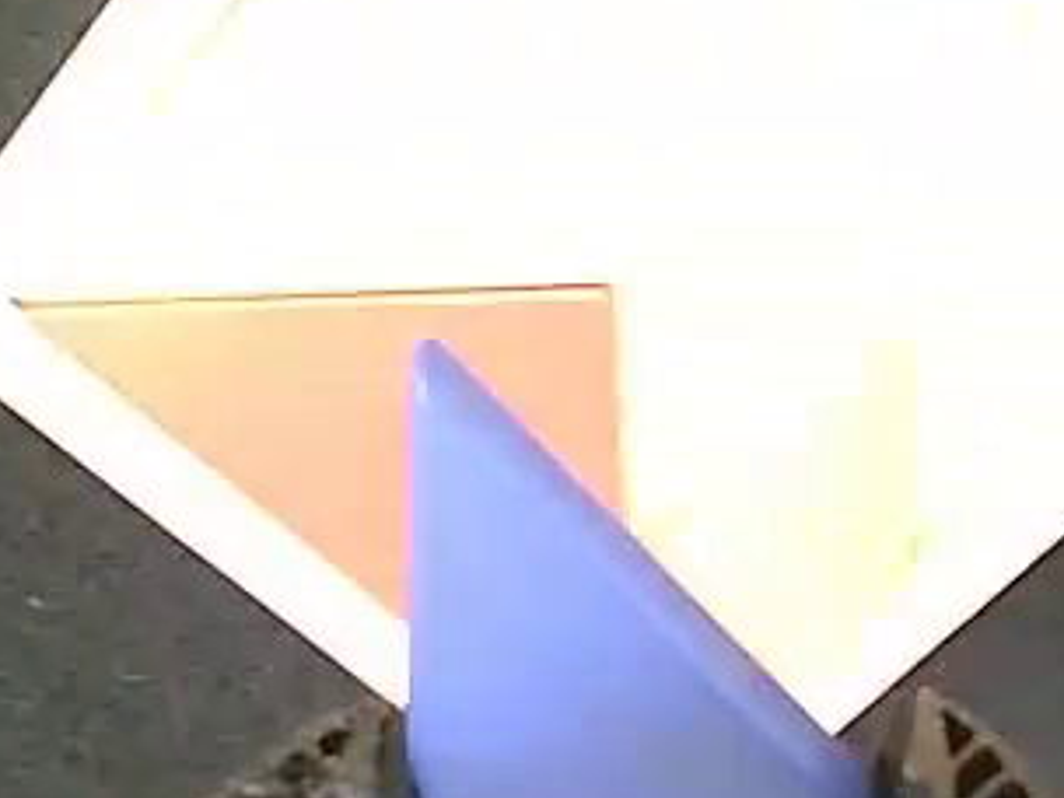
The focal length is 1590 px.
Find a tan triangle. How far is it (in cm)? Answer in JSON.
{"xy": [281, 386], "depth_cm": 19.4}
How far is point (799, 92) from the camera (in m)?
0.18
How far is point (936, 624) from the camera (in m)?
0.21
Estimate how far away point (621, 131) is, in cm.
18.1
